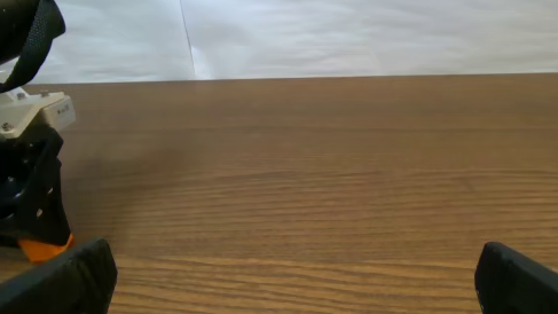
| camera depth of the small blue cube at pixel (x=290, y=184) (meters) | not in this picture |
